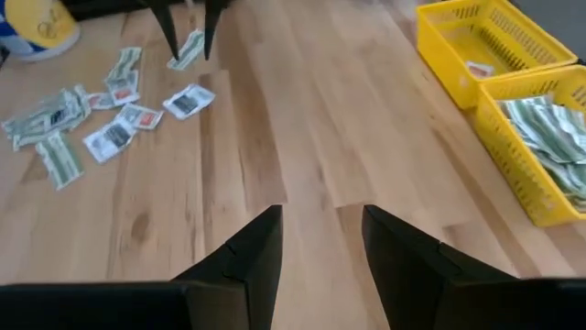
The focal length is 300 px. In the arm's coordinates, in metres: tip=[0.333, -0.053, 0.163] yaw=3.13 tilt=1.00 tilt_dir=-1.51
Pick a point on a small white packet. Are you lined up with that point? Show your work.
Small white packet: at (194, 97)
Where the gripper would land if lowered straight down: (333, 307)
Offset right in the image ≈ -0.170 m
Offset up in the image ≈ 0.258 m
Image right, in the arm's axes = (cos(yaw), sin(yaw)) = (cos(3.13), sin(3.13)) = (-1.000, 0.012)
Image up, in the arm's axes = (-sin(yaw), cos(yaw)) = (-0.012, -1.000)
Move = offset right × image right + offset up × image up = -0.170 × (-1.000, 0.012) + 0.258 × (-0.012, -1.000) = (0.167, -0.260) m
Goal = tip + move = (0.333, -0.053) + (0.167, -0.260) = (0.500, -0.313) m
Length of the move = √(0.167² + (-0.260)²) = 0.309 m
Lined up (within 0.02 m)? 0.309 ≥ 0.02, so no
